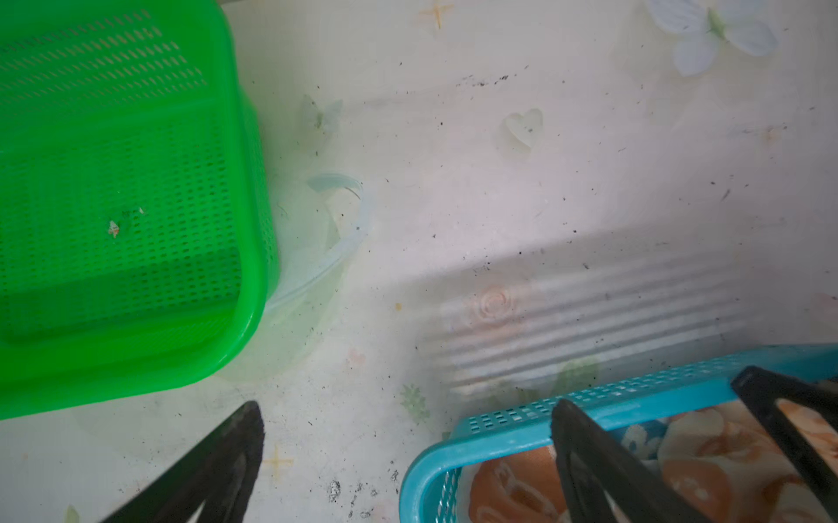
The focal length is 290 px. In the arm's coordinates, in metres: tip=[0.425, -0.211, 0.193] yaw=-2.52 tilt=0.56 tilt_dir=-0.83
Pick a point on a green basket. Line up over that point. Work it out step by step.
Green basket: at (132, 149)
Spot straight below the gripper: (420, 329)
Offset right in the image ≈ -0.285 m
Offset up in the image ≈ 0.166 m
Image right, in the arm's axes = (cos(yaw), sin(yaw)) = (cos(-2.52), sin(-2.52)) = (-0.813, -0.582)
Image up, in the arm's axes = (-sin(yaw), cos(yaw)) = (0.582, -0.813)
Move = offset right · image right + offset up · image up = -0.285 · (-0.813, -0.582) + 0.166 · (0.582, -0.813) = (0.328, 0.031) m
Goal = tip + move = (0.425, -0.211) + (0.328, 0.031) = (0.753, -0.180) m
Distance to move = √(0.328² + 0.031²) = 0.329 m
Already lined up (within 0.02 m)? 0.329 ≥ 0.02, so no
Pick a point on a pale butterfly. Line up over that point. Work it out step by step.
Pale butterfly: at (705, 26)
Spot straight below the gripper: (420, 329)
Offset right in the image ≈ 0.261 m
Offset up in the image ≈ 0.254 m
Image right, in the arm's axes = (cos(yaw), sin(yaw)) = (cos(-2.52), sin(-2.52)) = (-0.813, -0.582)
Image up, in the arm's axes = (-sin(yaw), cos(yaw)) = (0.582, -0.813)
Move = offset right · image right + offset up · image up = 0.261 · (-0.813, -0.582) + 0.254 · (0.582, -0.813) = (-0.064, -0.358) m
Goal = tip + move = (0.425, -0.211) + (-0.064, -0.358) = (0.361, -0.569) m
Distance to move = √((-0.064)² + (-0.358)²) = 0.364 m
Already lined up (within 0.02 m)? 0.364 ≥ 0.02, so no
